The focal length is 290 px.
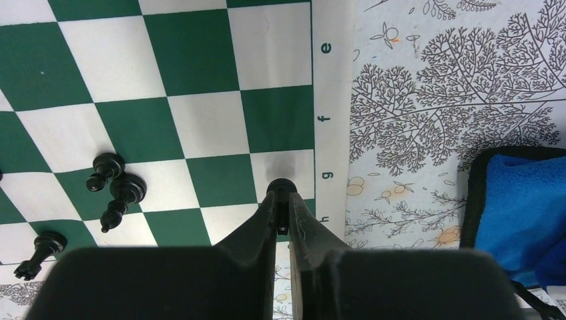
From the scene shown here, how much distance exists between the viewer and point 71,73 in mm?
135

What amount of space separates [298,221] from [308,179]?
7.8cm

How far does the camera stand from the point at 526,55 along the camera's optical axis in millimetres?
145

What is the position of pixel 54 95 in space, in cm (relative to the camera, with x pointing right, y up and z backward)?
(-11.3, 3.3, -14.0)

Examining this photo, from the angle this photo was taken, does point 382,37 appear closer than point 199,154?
Yes

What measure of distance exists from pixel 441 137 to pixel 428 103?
26mm

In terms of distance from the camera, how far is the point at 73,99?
142 millimetres

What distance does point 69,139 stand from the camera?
15.3 cm

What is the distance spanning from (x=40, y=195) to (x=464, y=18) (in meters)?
0.250

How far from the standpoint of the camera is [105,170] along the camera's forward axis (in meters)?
0.154

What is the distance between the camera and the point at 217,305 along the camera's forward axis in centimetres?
3.4

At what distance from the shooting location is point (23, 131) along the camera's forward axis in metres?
0.149

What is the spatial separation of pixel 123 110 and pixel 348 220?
0.500 ft

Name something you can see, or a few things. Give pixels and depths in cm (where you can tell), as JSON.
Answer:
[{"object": "black pawn", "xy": [280, 187]}, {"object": "chessboard", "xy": [201, 54], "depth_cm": 13.4}]

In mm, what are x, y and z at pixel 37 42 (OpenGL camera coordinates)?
(-110, 54, -127)

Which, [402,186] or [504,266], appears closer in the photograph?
[402,186]

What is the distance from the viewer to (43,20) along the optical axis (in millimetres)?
123

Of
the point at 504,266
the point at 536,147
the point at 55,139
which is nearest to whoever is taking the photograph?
the point at 55,139
